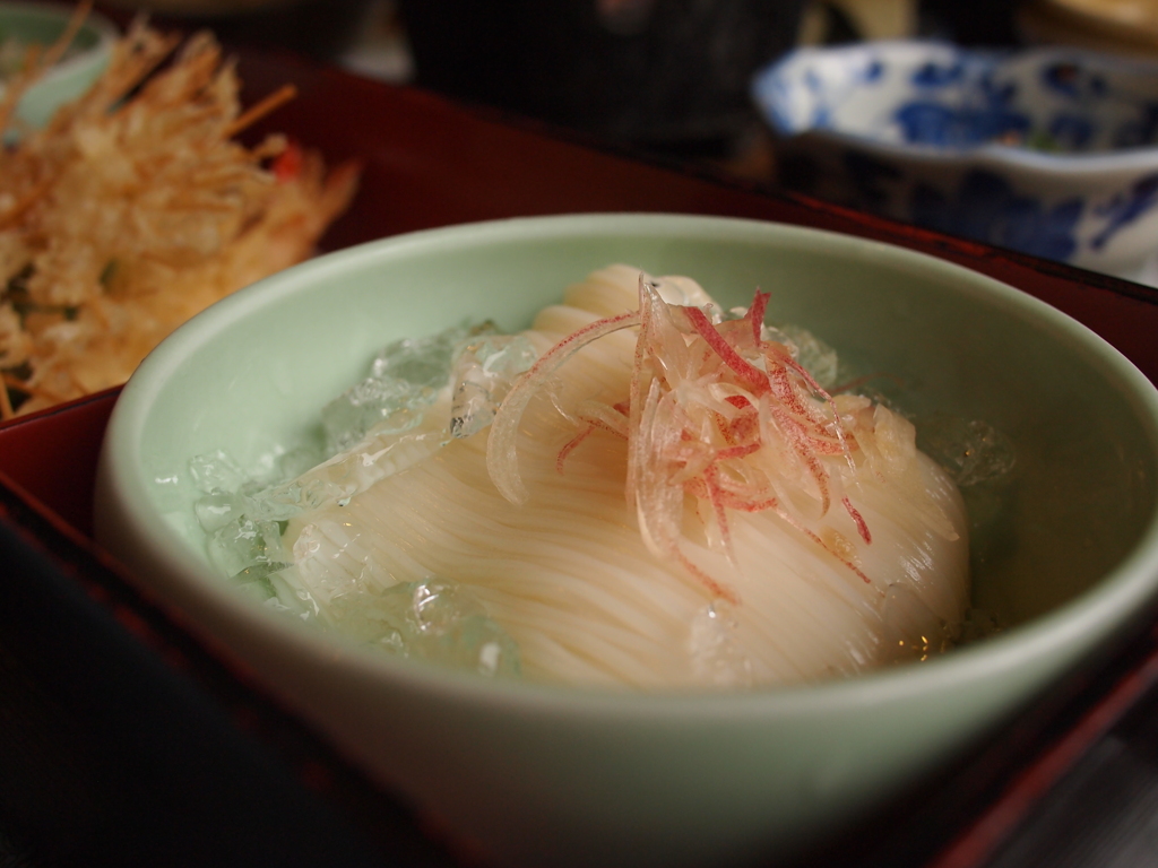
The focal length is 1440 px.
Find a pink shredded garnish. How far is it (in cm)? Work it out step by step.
Pixel: (698, 425)
Edges: (518, 383), (852, 463)
Size in pixels = sqrt((852 - 518)^2 + (463 - 383)^2) = 343 px
Real size ≈ 3.8 cm
Depth = focal length * real size / size in pixels = 1440 * 3.8 / 343 = 16.0 cm
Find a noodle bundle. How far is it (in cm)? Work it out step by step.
Pixel: (641, 521)
Edges: (288, 515), (960, 510)
Size in pixels = sqrt((960 - 288)^2 + (515 - 510)^2) = 672 px
Real size ≈ 7.5 cm
Depth = focal length * real size / size in pixels = 1440 * 7.5 / 672 = 16.1 cm
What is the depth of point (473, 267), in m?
0.199
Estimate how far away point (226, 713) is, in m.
0.122
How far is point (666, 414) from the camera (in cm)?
15.8
